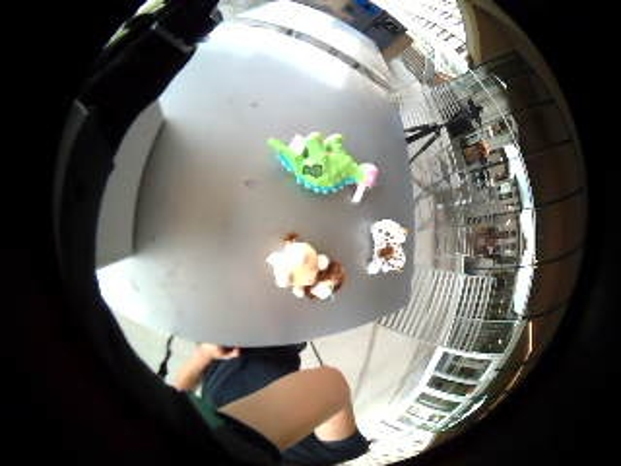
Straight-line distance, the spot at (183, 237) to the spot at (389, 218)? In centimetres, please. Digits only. 61.5
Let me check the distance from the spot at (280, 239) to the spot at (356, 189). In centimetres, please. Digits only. 26.9
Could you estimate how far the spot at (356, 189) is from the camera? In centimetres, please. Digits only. 43.2
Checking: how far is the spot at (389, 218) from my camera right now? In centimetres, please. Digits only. 51.3
